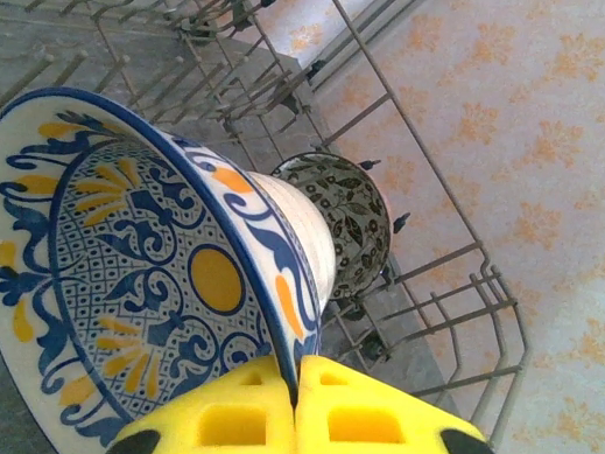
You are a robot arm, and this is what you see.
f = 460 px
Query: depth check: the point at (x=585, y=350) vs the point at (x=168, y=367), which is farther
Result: The point at (x=585, y=350)
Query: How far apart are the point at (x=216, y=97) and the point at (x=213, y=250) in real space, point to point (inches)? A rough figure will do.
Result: Around 14 in
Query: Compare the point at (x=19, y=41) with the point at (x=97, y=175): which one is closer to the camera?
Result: The point at (x=97, y=175)
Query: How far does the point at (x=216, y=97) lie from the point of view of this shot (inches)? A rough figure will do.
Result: Around 19 in
